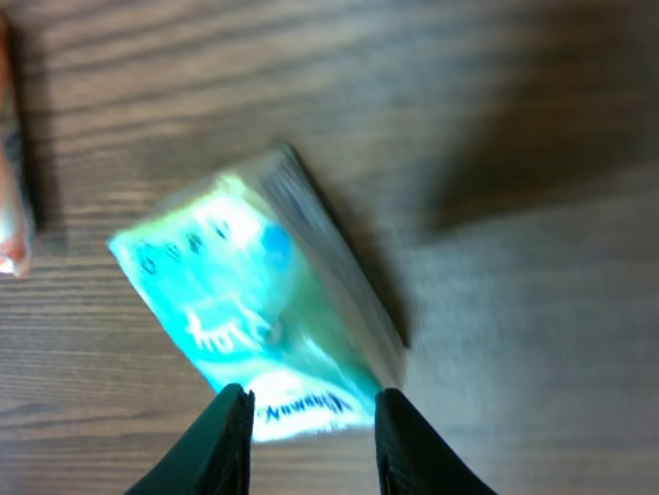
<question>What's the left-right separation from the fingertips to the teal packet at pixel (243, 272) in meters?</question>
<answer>left 0.018 metres</answer>
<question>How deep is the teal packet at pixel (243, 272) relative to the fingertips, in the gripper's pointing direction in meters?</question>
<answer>0.015 metres</answer>
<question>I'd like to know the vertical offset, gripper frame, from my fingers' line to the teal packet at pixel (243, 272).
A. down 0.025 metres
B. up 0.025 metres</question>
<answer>B.</answer>
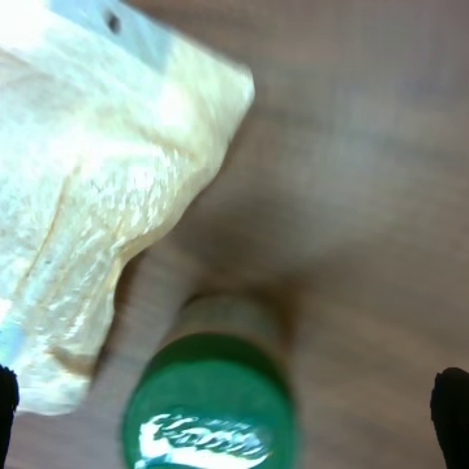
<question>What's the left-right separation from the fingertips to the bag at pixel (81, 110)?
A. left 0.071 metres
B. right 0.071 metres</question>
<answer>A.</answer>
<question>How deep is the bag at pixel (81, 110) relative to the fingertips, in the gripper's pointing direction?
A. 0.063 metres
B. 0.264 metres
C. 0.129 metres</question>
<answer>C.</answer>
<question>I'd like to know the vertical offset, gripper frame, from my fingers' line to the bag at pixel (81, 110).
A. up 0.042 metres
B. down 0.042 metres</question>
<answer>A.</answer>
